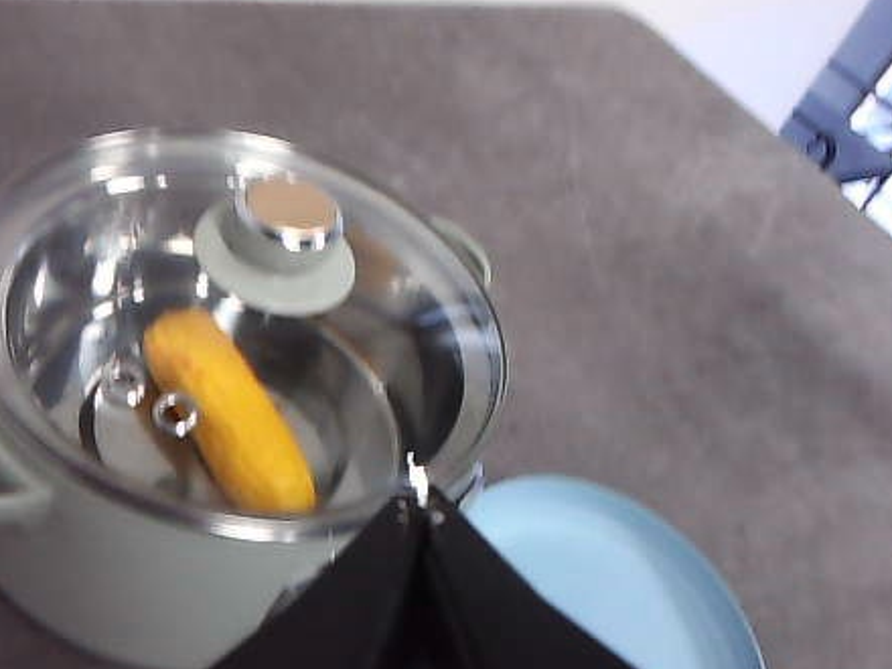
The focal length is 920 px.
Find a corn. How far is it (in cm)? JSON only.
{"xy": [244, 436], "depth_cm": 42.7}
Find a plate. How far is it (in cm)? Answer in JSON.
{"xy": [595, 552], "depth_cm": 54.7}
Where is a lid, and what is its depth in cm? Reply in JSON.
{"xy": [262, 264], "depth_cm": 37.4}
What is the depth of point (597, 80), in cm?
101.1
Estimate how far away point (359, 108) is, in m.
0.813
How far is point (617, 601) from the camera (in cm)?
52.7
